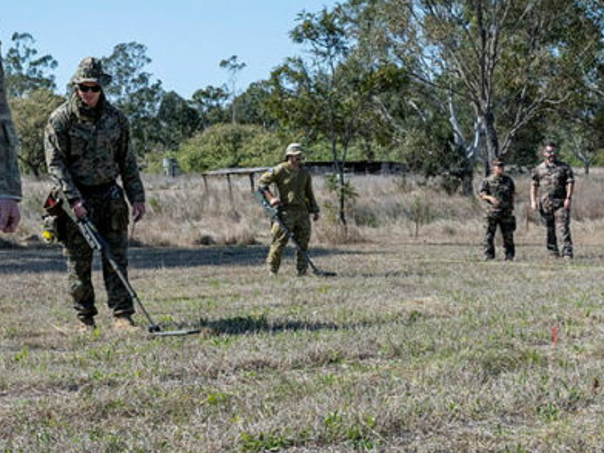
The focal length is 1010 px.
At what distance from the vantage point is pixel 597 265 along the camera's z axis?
14.8 m

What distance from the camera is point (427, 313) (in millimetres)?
9326

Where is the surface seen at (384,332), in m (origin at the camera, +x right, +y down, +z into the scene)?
(0.67, 0.84, 8.07)

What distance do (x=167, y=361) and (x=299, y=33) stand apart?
21687mm

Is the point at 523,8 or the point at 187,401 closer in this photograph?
the point at 187,401

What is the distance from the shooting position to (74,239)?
8.88 metres

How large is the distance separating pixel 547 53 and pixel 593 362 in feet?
69.5

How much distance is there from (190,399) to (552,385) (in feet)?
6.68

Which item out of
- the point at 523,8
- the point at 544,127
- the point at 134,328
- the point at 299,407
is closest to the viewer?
the point at 299,407

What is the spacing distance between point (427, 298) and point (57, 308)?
150 inches

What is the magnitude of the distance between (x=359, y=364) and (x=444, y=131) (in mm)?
38984

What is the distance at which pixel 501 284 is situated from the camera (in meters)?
12.0

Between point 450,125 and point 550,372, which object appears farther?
point 450,125

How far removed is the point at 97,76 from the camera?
8522 mm

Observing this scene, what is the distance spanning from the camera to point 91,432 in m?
5.13

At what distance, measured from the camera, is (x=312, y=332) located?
8261 mm

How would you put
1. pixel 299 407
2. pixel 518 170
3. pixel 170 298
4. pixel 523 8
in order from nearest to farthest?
pixel 299 407 → pixel 170 298 → pixel 523 8 → pixel 518 170

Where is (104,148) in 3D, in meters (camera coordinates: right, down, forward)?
(-1.62, -0.65, 8.65)

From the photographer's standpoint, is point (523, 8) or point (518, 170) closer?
point (523, 8)

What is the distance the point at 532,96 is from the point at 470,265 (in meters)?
13.2

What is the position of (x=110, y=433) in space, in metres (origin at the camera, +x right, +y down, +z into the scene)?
(-0.92, 1.01, 5.10)

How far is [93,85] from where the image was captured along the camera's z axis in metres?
8.44

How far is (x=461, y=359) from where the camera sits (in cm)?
659
